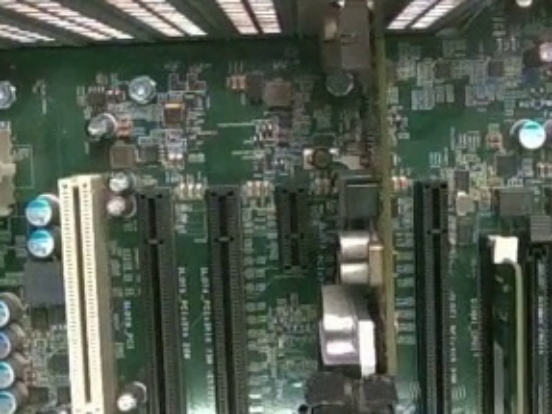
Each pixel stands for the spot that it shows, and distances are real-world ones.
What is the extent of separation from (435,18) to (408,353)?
3.97 inches

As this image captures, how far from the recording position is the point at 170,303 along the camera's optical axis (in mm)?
230

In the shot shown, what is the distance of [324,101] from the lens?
0.732 ft

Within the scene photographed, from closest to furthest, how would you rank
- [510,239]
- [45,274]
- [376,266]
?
[376,266], [510,239], [45,274]

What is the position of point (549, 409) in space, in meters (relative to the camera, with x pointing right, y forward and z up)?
(0.083, 0.229, -0.061)

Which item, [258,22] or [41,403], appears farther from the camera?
[41,403]

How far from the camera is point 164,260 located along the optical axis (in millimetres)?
228

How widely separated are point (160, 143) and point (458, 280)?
0.322 feet

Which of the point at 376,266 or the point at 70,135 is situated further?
the point at 70,135

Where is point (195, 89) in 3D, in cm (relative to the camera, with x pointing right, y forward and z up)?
(-2.4, 22.4, 3.5)

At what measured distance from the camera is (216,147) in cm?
22.6

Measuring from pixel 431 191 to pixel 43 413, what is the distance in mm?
134

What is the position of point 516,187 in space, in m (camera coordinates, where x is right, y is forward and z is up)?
(0.072, 0.223, 0.006)

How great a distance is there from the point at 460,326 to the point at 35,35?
146 mm

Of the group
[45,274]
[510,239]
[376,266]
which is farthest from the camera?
[45,274]

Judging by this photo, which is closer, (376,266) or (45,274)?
(376,266)

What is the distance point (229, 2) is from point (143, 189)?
8.6cm

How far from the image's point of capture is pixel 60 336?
233 mm

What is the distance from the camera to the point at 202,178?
8.94 inches

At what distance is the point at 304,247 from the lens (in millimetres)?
224

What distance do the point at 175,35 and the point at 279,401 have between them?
11.3 cm

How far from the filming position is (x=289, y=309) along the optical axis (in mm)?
230

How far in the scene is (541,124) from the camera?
0.220 meters
